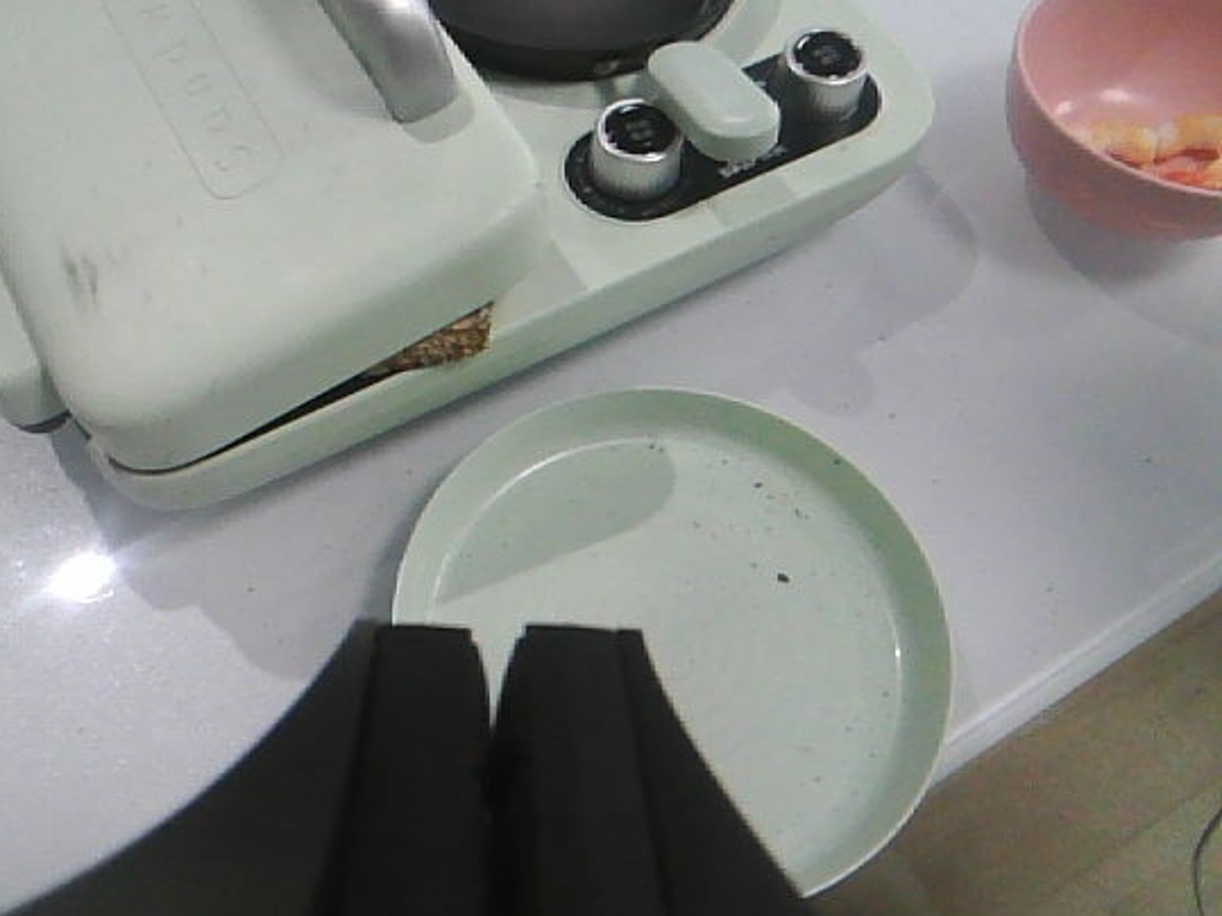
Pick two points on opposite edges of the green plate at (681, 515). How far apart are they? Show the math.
Real size ≈ 18.1 cm
Edge pixels: (483, 446), (937, 750)
Size in pixels = √((937 − 483)² + (750 − 446)²) = 546 px
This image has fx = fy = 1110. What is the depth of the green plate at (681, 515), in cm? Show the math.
Depth = focal length × real size ÷ size in pixels = 1110 × 18.1 ÷ 546 = 36.8 cm
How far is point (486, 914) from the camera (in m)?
0.08
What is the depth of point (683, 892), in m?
0.08
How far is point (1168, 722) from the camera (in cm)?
120.4
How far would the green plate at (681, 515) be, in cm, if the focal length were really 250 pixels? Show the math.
Depth = focal length × real size ÷ size in pixels = 250 × 18.1 ÷ 546 = 8.3 cm
